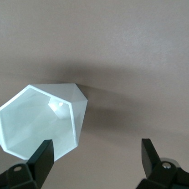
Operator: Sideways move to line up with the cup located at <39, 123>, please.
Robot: That's 8.1 centimetres left.
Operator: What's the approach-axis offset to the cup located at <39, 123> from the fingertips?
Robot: Roughly 7.2 centimetres ahead of the tips.
